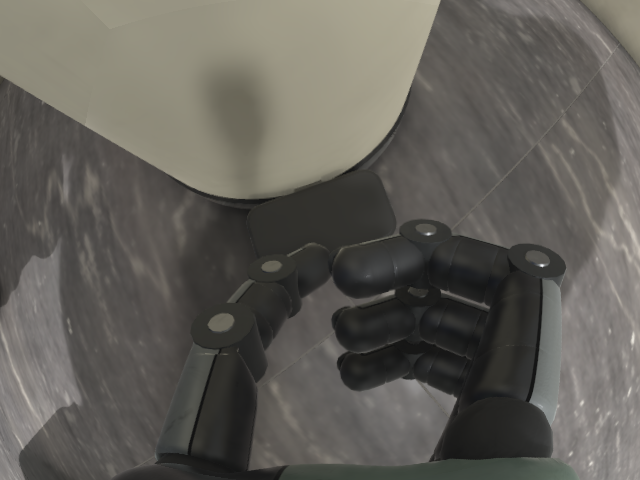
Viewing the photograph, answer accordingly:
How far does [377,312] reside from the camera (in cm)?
9.4

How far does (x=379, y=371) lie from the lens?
0.337ft

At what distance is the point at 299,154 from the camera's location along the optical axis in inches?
6.04

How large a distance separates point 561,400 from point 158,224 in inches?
16.51

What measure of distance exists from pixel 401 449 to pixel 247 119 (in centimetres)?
27.0

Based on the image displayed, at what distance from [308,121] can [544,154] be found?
248 mm

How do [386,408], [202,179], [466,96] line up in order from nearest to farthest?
[202,179] < [386,408] < [466,96]

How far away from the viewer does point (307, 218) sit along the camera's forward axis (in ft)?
0.654

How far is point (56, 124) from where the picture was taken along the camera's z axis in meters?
0.277

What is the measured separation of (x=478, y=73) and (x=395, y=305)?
0.272 m

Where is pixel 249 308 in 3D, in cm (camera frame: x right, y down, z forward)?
(-2.3, 2.2, 9.8)

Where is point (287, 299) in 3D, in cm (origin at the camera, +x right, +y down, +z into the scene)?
(-1.2, 2.1, 11.0)

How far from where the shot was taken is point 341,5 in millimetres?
66

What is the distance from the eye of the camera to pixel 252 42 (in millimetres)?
68

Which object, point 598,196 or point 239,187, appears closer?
point 239,187

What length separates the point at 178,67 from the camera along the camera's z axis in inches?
2.67

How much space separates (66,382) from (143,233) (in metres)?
0.211

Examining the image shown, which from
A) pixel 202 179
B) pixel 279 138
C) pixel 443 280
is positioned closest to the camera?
pixel 443 280

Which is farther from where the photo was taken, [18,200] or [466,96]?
[18,200]

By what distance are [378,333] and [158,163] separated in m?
0.140

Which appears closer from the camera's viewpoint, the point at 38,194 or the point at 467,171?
the point at 467,171

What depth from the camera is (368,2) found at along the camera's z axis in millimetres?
69

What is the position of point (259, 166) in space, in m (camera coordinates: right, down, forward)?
(-0.031, -0.038, 0.155)
